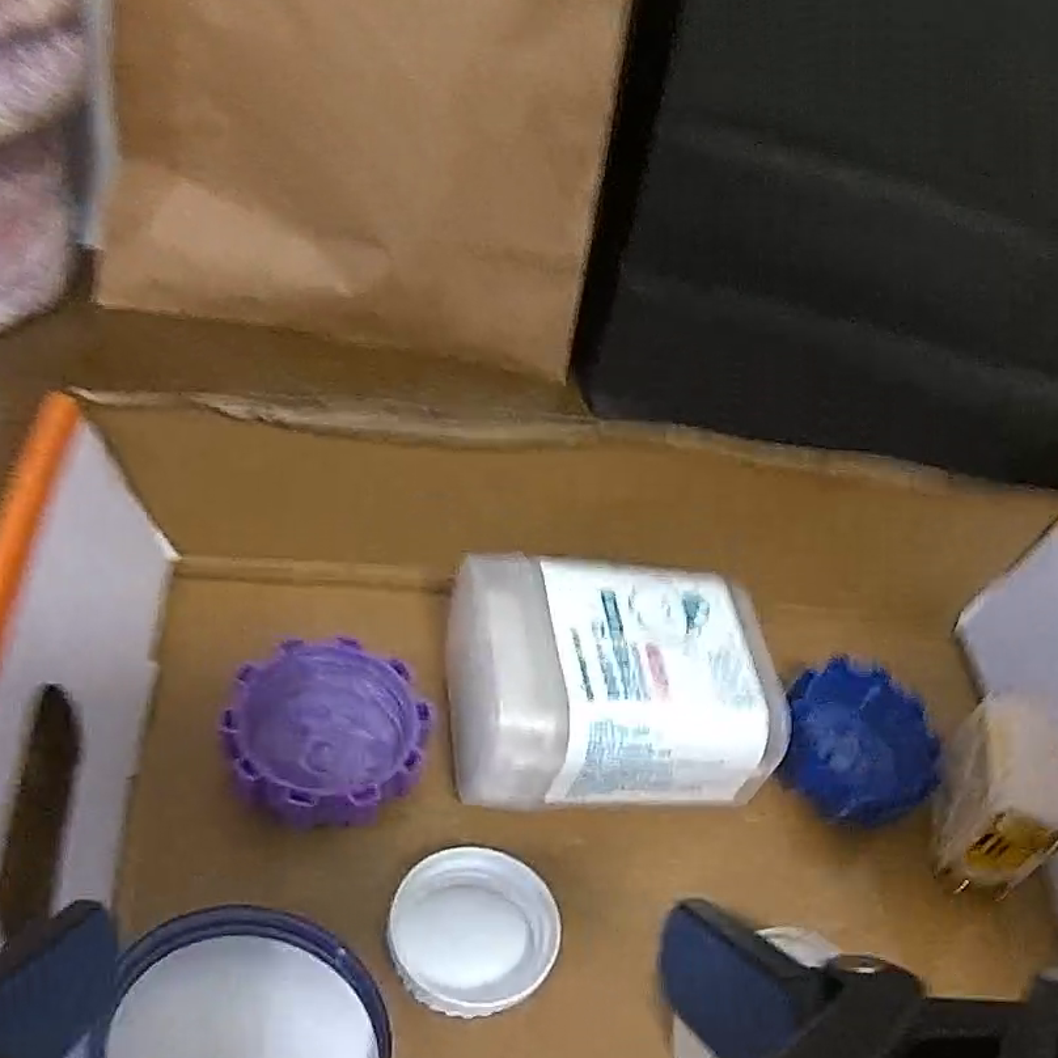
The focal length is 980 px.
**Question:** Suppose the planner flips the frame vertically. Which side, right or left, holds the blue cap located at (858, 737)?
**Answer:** right

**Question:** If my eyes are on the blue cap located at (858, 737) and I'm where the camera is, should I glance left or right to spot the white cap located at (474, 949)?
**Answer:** left

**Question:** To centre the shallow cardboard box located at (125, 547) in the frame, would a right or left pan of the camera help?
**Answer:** left

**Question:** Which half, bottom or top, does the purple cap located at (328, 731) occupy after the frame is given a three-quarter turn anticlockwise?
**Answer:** top

